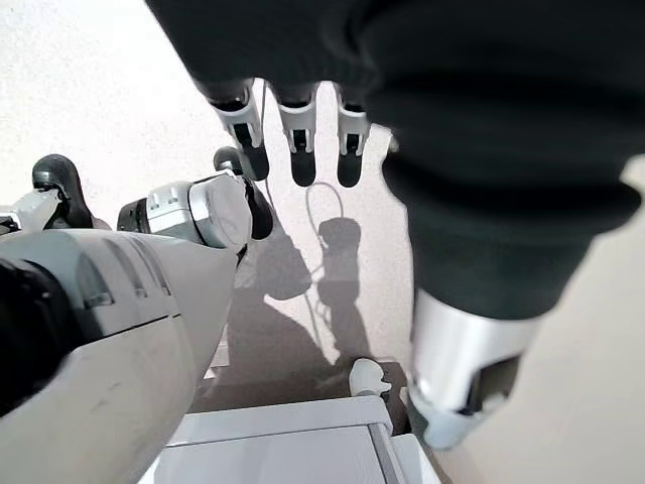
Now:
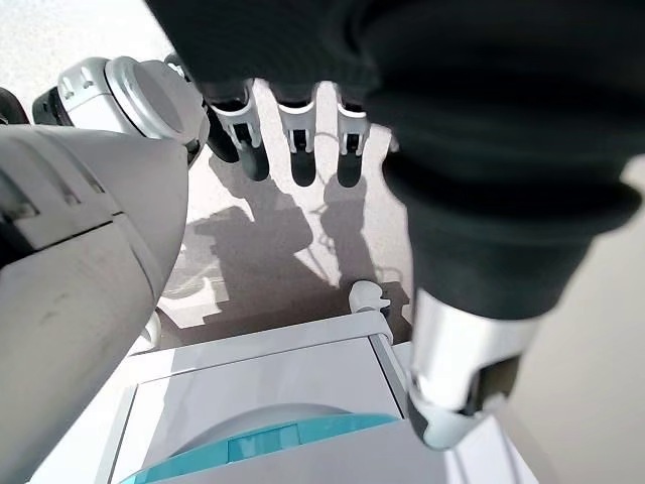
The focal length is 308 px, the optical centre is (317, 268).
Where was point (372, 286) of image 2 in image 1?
[372, 366]
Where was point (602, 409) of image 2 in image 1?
out of view
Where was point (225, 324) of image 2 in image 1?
[223, 393]
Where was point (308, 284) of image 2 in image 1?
[308, 355]
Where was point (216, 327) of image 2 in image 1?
[214, 395]
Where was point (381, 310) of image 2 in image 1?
[381, 394]
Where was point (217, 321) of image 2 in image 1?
[215, 388]
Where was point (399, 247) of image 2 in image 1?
[403, 332]
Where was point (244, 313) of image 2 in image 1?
[242, 381]
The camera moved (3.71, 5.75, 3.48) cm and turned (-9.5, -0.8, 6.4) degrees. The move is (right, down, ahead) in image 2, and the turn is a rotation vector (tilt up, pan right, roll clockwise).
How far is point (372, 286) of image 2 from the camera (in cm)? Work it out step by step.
In image 1: (372, 366)
Lens distortion: small
Without the rotation = (372, 366) rotated by (9.5, 0.8, -6.4) degrees = (382, 306)
Disparity in y = 306 − 286 = 20 px
Pixels from centre = 306 − 268 = 38 px
Depth = (focal length × move down − pixels from centre × move ahead) ÷ disparity = (308 × 5.75 − 38 × 3.48) ÷ 20 = (1771 − 132.24) ÷ 20 = 1638.76 ÷ 20 = 81.9 cm
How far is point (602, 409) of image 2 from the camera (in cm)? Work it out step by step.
In image 1: out of view, so can't triangulate
Estimated depth ≈ 45.5 cm
